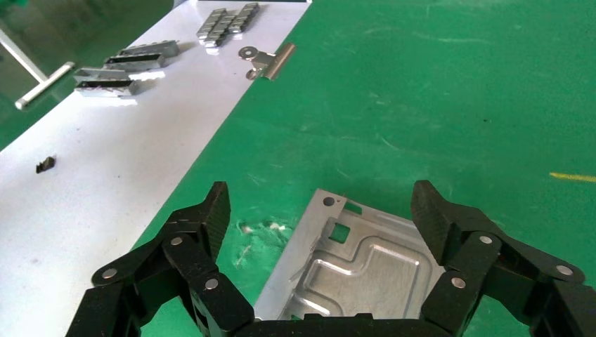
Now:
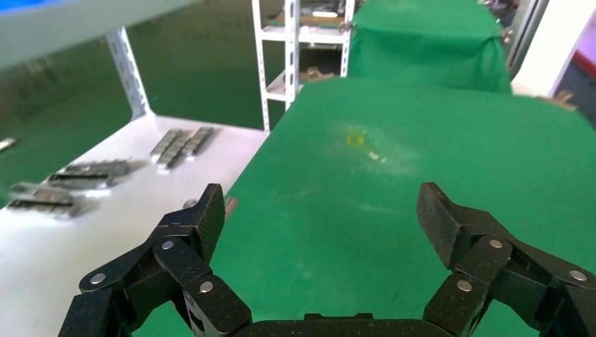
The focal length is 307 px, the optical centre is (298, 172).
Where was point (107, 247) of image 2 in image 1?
[168, 117]
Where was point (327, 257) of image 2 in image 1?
[401, 89]
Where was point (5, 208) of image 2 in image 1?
[75, 89]
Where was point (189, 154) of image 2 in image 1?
[236, 31]
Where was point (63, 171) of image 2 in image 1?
[118, 55]
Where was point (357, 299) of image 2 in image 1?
[438, 124]
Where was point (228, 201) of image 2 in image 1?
[286, 48]
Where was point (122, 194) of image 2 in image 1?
[176, 72]
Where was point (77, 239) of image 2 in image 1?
[140, 112]
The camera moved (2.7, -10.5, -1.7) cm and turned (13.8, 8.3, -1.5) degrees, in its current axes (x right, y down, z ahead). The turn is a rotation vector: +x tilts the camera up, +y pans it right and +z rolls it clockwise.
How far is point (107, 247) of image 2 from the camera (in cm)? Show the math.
Same point in image 1: (168, 117)
Lens distortion: small
Without the rotation = (168, 117) rotated by (-13.8, -8.3, 1.5) degrees = (115, 186)
Shift in y = 186 - 247 = -61 px
Pixels from centre = 186 - 172 = 14 px
Depth = (focal length * move down - pixels from centre * move ahead) / shift = (307 * (-10.5) - 14 * (-1.7)) / (-61) = (-3223.5 - (-23.8)) / (-61) = -3199.7 / (-61) = 52.5 cm
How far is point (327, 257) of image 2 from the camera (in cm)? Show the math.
Same point in image 1: (401, 89)
Lens distortion: small
Without the rotation = (401, 89) rotated by (-13.8, -8.3, 1.5) degrees = (352, 169)
Shift in y = 169 - 257 = -88 px
Pixels from centre = 169 - 172 = -3 px
Depth = (focal length * move down - pixels from centre * move ahead) / shift = (307 * (-10.5) - (-3) * (-1.7)) / (-88) = (-3223.5 - 5.1) / (-88) = -3228.6 / (-88) = 36.7 cm
